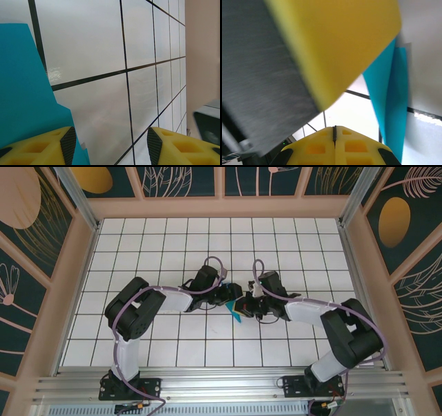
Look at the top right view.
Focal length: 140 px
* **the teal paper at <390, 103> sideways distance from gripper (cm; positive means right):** 4.7
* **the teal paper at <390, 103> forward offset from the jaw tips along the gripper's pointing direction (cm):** 2.6
